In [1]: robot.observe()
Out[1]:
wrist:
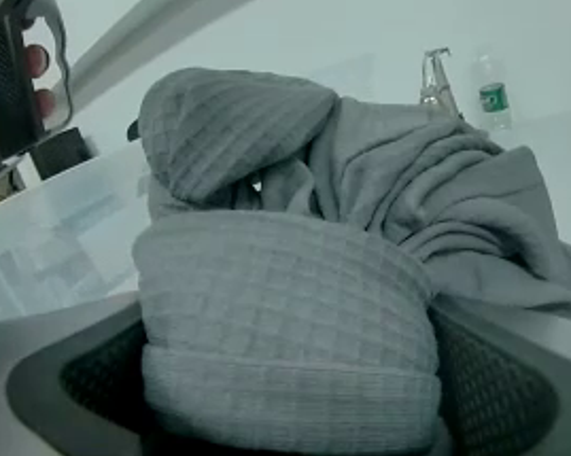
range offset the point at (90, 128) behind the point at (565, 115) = 1.187 m.
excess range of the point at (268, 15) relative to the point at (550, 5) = 0.370 m.
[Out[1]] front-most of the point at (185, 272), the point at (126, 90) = The point at (185, 272).
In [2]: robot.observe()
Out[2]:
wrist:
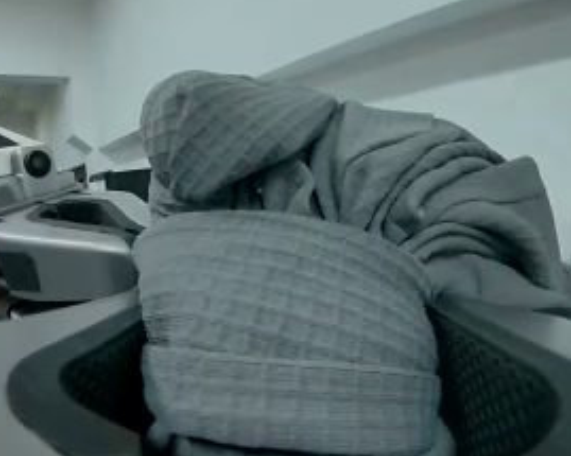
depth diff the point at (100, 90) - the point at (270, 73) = 1.273 m.
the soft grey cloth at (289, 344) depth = 0.066 m.
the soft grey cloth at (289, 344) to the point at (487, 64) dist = 0.896 m.
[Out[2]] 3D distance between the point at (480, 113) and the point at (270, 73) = 0.691 m.
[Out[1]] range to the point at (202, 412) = 0.067 m.
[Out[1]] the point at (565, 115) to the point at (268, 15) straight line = 0.910 m.
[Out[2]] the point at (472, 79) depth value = 0.701 m.
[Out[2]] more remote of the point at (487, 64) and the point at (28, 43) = The point at (28, 43).
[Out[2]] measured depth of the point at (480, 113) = 0.716 m.
